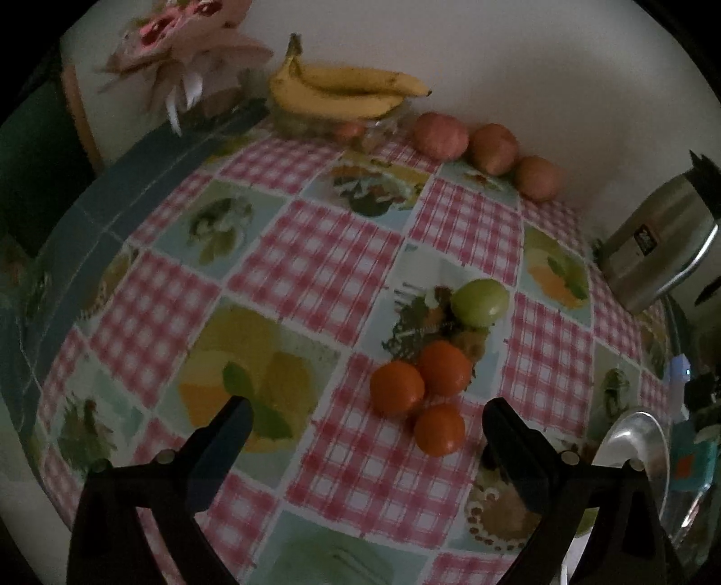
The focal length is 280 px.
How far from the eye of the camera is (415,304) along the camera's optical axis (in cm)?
23.1

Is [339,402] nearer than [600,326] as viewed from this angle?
Yes

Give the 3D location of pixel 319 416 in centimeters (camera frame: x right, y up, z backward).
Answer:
(-3.2, -7.1, -18.5)

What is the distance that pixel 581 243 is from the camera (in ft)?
1.014

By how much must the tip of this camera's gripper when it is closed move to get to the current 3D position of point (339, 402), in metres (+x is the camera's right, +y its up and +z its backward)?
(-0.018, -0.027, -0.060)

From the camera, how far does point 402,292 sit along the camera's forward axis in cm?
23.4

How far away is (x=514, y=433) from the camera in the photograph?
3.07 inches

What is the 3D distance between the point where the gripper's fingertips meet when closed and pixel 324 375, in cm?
7.4

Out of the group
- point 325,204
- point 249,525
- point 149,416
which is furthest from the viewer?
point 325,204

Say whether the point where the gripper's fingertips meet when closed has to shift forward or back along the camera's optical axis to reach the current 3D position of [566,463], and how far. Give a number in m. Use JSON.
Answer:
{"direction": "back", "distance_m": 0.073}

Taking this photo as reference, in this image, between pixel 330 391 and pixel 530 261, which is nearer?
pixel 330 391

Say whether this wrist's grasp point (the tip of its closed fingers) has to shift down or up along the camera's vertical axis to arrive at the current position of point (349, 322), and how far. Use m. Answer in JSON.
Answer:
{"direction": "up", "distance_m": 0.029}

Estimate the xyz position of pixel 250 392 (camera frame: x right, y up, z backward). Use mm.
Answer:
(-83, -56, -185)

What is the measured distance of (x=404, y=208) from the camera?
0.276m

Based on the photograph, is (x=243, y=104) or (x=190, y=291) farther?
(x=243, y=104)

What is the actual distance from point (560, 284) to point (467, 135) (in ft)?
0.755

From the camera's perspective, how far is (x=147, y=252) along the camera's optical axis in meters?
0.223

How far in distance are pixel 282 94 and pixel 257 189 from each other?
14.6 centimetres

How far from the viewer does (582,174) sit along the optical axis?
0.976 ft

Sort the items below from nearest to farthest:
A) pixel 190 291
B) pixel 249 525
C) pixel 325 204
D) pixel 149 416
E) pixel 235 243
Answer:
1. pixel 249 525
2. pixel 149 416
3. pixel 190 291
4. pixel 235 243
5. pixel 325 204

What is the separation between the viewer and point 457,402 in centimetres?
19.8

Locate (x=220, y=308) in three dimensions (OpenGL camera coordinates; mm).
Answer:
(-120, 7, -209)

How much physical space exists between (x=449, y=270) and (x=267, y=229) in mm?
178

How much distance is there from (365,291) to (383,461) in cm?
13.5

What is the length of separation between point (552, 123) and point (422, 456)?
1.505ft

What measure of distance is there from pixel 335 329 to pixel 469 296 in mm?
107

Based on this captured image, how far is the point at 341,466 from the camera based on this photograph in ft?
0.559
